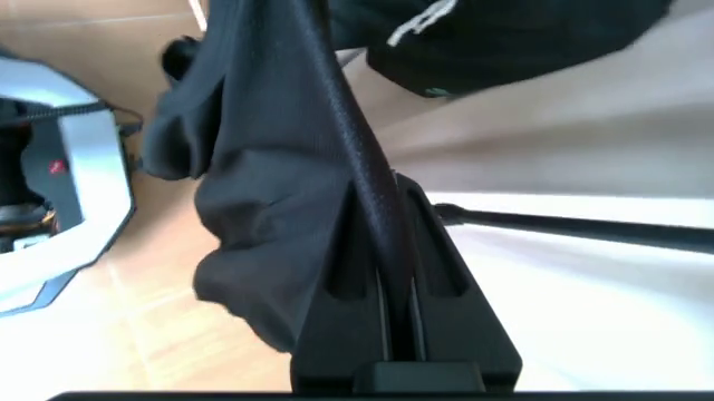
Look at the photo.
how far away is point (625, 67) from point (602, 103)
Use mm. 53 mm.
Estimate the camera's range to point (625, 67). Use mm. 461 mm.
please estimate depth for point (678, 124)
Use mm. 429 mm.
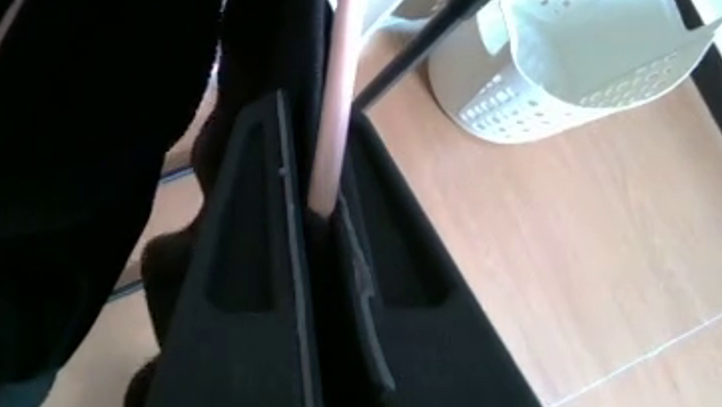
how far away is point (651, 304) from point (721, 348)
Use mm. 168 mm.
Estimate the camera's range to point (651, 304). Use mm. 1468 mm.
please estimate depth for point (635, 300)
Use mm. 1460 mm.
